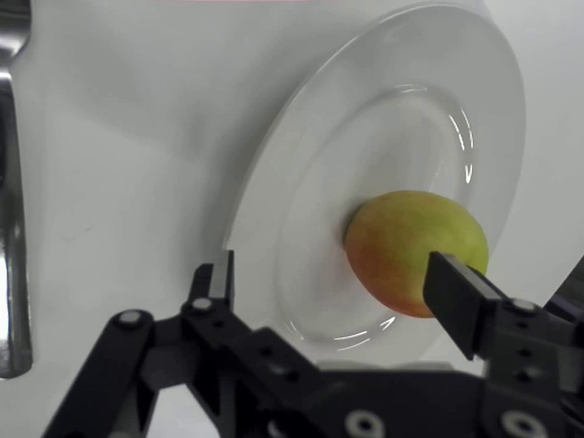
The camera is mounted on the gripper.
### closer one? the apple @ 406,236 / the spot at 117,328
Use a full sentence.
In the depth comparison of the apple @ 406,236 and the spot at 117,328, the closer one is the spot at 117,328.

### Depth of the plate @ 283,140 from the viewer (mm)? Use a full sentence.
Along the camera's viewing axis, the plate @ 283,140 is 202 mm out.

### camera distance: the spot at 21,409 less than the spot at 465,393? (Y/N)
N

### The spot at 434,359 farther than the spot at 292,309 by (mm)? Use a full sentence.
Taking the spot at 292,309 as the reference, the spot at 434,359 is farther away by 173 mm.

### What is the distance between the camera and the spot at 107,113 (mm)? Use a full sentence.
From where the picture was taken, the spot at 107,113 is about 157 mm away.

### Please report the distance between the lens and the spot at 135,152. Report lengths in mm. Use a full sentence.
The range from the camera to the spot at 135,152 is 169 mm.

